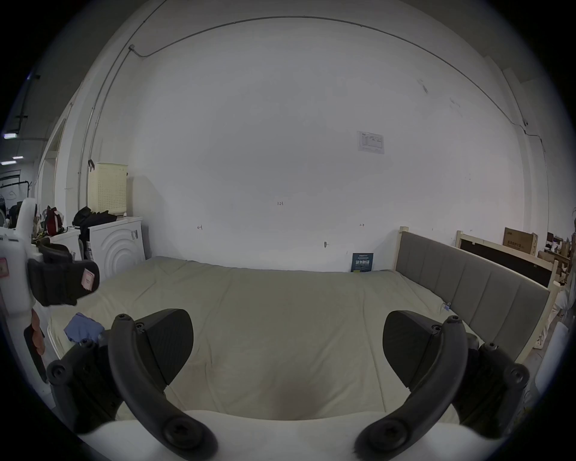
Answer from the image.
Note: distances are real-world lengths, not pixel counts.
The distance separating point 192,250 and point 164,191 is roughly 585 millimeters.
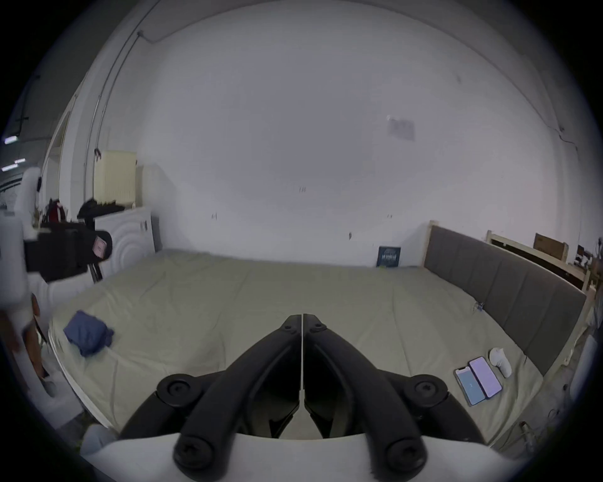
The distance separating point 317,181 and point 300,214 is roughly 242 millimeters.
